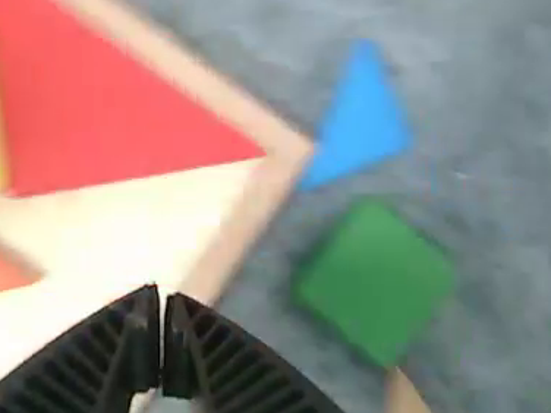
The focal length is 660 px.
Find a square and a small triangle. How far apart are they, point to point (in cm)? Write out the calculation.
Square: pixel (372, 278), depth ≈ 18.2 cm
Small triangle: pixel (361, 120), depth ≈ 18.5 cm
Gap in the image plane ≈ 4.4 cm
Depth gap = 18.5 − 18.2 = 0.3 cm
Total distance = √(gap in the image plane² + depth gap²) = √(4.4² + 0.3²) = 4.4 cm
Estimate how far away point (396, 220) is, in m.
0.184
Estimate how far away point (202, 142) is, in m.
0.181
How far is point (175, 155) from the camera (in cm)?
18.0
